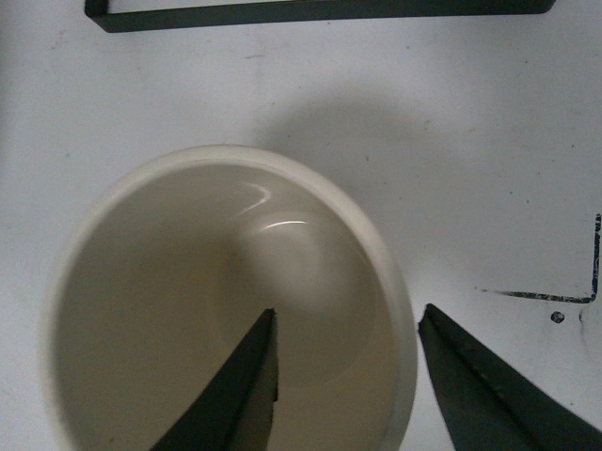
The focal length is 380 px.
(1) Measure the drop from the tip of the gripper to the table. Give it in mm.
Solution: 67
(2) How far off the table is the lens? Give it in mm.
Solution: 168
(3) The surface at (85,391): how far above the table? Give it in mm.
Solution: 82
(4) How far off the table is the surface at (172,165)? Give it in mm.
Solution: 86
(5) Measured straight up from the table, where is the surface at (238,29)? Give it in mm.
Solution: 0
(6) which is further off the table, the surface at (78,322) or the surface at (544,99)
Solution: surface at (78,322)
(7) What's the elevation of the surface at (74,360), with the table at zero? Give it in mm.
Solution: 84
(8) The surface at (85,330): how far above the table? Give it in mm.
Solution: 80
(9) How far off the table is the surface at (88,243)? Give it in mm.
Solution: 85
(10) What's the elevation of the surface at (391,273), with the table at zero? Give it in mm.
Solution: 86
